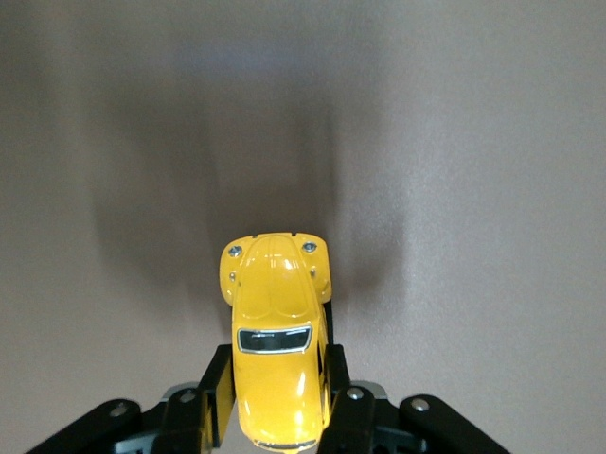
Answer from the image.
Depth-wise, which is further back, pixel [579, 413] or the car seen at [276, 331]?
That would be pixel [579, 413].
Tell me which of pixel [236, 151] and pixel [34, 429] is more distant from the lens.
That would be pixel [34, 429].
